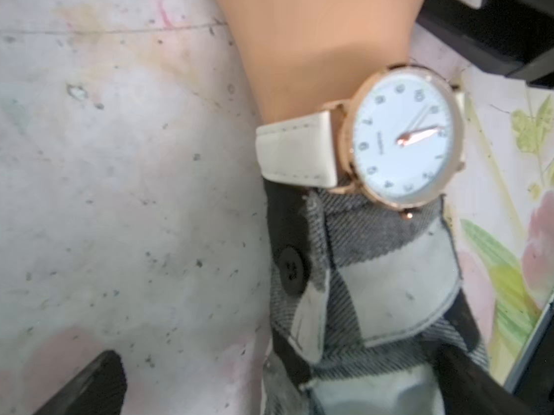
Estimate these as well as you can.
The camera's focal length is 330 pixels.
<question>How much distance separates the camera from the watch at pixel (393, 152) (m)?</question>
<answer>0.081m</answer>
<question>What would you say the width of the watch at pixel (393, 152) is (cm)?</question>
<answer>2.9cm</answer>
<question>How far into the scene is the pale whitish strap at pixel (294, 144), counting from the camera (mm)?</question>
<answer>88mm</answer>
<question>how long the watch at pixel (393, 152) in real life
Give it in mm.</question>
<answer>44mm</answer>
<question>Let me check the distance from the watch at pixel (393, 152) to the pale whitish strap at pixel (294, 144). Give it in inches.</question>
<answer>1.0in</answer>
